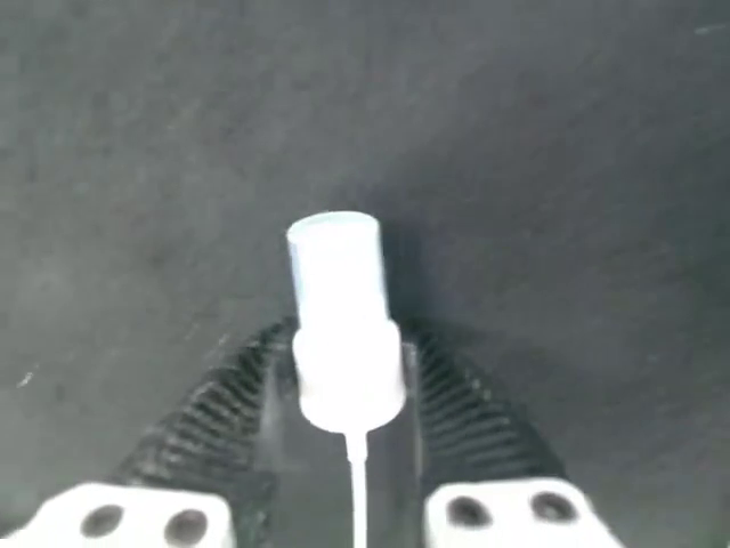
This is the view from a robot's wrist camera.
From the camera, how far is the surface at (522, 367)?
Options: 2.9 inches | 4.8 inches | 1.8 inches
Answer:
4.8 inches
Estimate, in the real 3D scene, the distance from the surface at (518, 356) to the surface at (616, 70).
Options: 1.7 inches | 1.1 inches | 2.5 inches | 0.8 inches
Answer:
2.5 inches
What's the range from the camera to the surface at (307, 65)?
Options: 2.3 inches | 1.5 inches | 3.7 inches | 0.9 inches
Answer:
3.7 inches
Who is nearer to the camera, the surface at (309, 436) or the surface at (616, 70)?
Options: the surface at (309, 436) | the surface at (616, 70)
Answer:
the surface at (616, 70)
Can you measure the surface at (722, 144) to the surface at (307, 65)?
Options: 5.6 inches | 3.1 inches
Answer:
3.1 inches
Is the surface at (710, 414) at less than 10 inches from the camera?
Options: Yes | No
Answer:
Yes
In this picture, how far from the camera is the surface at (518, 356)?
Options: 3.3 inches | 9.9 inches | 6.9 inches | 4.7 inches
Answer:
4.7 inches
What depth does the camera see the surface at (722, 144) at?
Options: 3.8 inches | 8.0 inches
Answer:
3.8 inches
